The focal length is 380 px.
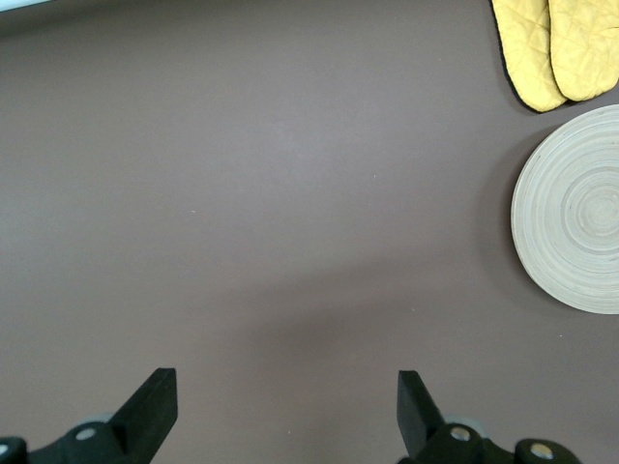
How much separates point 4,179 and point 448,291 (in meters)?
0.706

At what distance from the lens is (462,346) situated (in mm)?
585

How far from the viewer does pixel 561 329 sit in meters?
0.579

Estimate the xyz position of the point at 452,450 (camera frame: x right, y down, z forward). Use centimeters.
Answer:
(3.6, 5.6, 9.7)

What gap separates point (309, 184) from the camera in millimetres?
563

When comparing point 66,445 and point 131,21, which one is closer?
point 66,445

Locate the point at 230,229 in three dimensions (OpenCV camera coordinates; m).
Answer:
(-0.125, -0.010, 0.573)

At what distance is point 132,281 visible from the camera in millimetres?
586

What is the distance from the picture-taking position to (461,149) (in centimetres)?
55.3

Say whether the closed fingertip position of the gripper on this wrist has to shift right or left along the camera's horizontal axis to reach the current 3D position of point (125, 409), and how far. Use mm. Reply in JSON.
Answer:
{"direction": "left", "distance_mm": 49}

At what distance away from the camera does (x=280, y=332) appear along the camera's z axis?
588 mm

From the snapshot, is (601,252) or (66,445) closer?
(66,445)

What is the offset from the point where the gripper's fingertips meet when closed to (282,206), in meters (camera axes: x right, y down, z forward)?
(-0.034, -0.107, 0.403)

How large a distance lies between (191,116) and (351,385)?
0.483 m

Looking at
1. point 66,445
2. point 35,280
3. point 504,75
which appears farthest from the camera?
point 35,280

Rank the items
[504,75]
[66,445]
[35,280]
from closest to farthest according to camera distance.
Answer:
1. [66,445]
2. [504,75]
3. [35,280]

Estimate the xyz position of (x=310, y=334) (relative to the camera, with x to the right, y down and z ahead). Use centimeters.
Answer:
(-0.2, 15.5, 58.7)

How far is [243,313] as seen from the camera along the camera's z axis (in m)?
0.586

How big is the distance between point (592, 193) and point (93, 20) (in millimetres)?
774

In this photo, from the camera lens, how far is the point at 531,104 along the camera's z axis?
532 mm

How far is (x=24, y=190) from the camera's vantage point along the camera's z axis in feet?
1.885

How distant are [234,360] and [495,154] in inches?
20.08

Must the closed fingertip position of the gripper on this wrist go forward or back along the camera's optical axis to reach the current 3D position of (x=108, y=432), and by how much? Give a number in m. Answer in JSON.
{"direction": "back", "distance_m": 0.059}

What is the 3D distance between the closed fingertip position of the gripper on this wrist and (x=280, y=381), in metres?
0.466

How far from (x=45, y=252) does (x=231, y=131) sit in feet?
1.150

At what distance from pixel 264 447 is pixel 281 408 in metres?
0.074

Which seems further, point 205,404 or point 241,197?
point 205,404
